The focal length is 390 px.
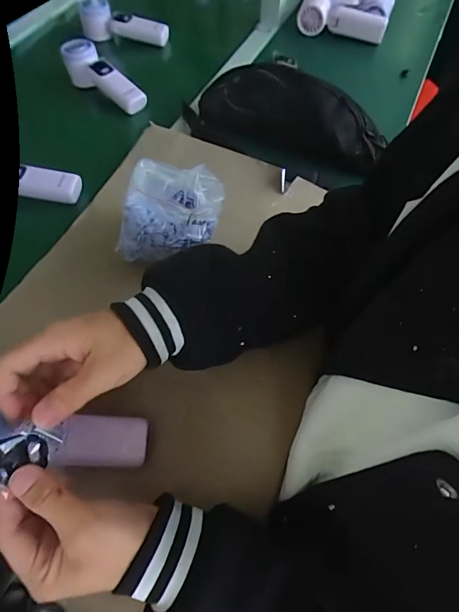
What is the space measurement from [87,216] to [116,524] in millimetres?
370

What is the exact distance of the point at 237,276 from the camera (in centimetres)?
37.5

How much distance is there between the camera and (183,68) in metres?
0.788

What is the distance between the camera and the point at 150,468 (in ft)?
1.163

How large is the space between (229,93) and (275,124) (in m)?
0.091

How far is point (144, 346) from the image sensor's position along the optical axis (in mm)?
310

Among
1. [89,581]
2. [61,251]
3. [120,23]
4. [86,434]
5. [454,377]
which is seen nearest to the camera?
[454,377]

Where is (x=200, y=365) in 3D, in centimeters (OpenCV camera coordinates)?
(-2.7, 5.5, 36.4)

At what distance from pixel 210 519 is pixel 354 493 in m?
0.114

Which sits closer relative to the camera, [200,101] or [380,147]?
[380,147]

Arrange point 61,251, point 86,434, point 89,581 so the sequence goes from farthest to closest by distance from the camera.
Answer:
point 61,251 > point 86,434 > point 89,581

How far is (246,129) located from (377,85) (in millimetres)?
606

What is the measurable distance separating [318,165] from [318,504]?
1.461 feet

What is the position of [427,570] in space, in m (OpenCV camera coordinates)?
(0.099, 0.132, 0.196)

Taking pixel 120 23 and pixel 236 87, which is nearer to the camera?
pixel 236 87

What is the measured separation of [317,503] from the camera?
30.2cm

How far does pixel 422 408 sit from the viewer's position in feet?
0.687

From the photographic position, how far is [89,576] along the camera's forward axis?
0.831 ft

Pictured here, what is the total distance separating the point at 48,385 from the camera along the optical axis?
0.330 m

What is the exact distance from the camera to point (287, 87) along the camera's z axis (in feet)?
1.899

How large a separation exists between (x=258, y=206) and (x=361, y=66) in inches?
25.01

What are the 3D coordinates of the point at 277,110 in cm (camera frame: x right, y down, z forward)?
(7.2, -29.7, 59.4)

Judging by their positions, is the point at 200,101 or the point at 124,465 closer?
the point at 124,465
